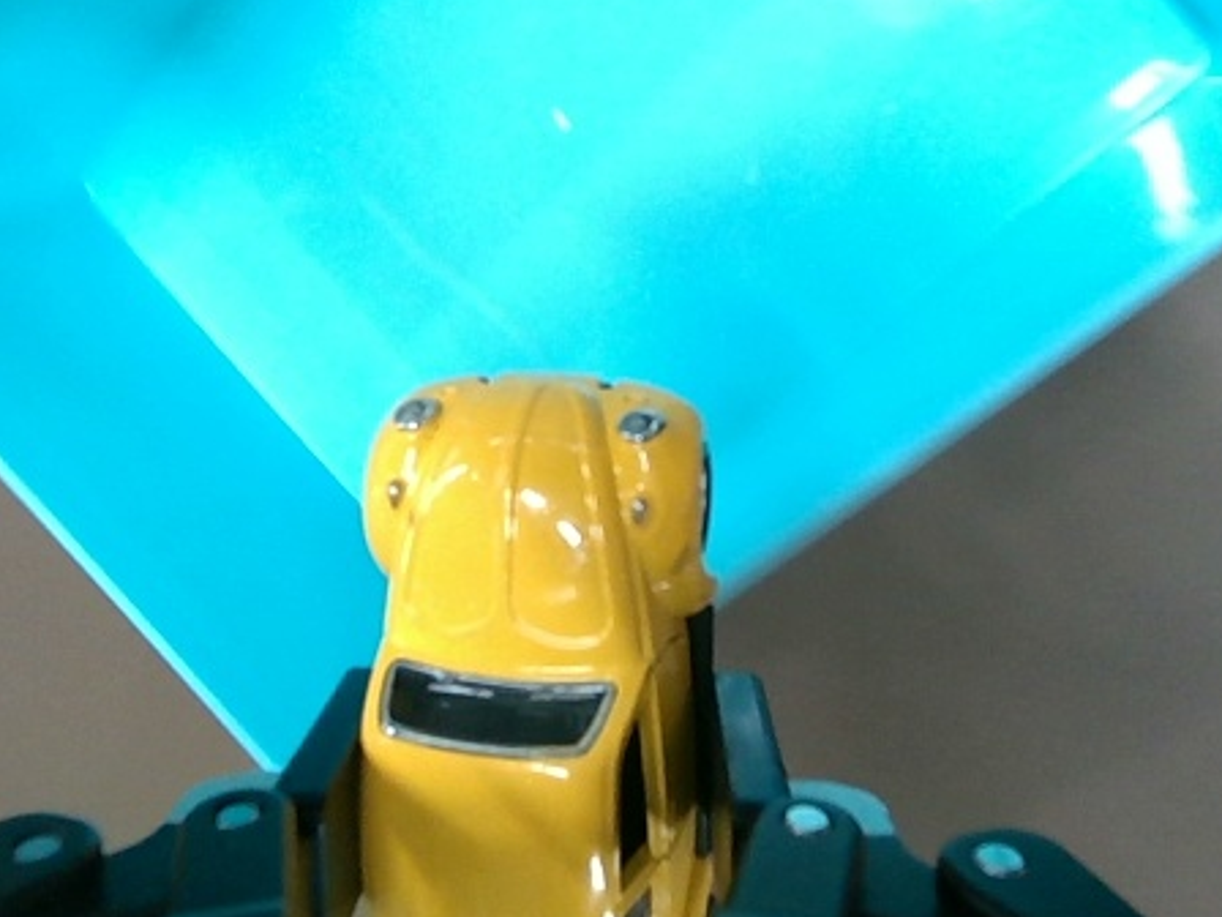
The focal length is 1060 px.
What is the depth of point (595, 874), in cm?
12.0
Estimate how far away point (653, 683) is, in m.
0.128
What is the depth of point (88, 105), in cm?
33.1
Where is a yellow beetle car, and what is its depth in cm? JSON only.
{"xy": [544, 844], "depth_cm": 12.0}
